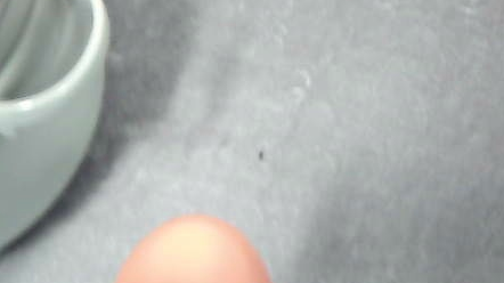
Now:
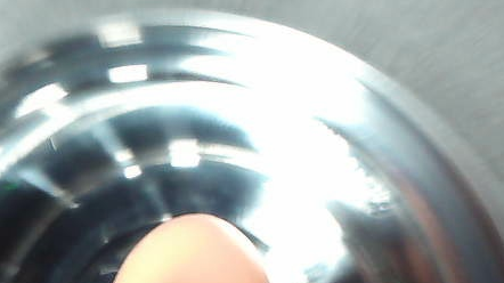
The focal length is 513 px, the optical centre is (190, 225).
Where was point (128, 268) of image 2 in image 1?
moved
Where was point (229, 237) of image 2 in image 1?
moved
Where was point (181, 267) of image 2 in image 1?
moved
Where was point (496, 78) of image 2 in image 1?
out of view
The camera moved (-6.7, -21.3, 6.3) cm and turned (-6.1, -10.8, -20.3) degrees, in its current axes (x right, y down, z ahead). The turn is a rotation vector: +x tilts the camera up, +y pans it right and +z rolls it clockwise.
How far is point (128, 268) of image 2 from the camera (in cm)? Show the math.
Match in image 1: it moved, so can't triangulate
Depth ~ 12.0 cm
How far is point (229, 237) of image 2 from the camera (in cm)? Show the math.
Match in image 1: it moved, so can't triangulate
Depth ~ 12.3 cm
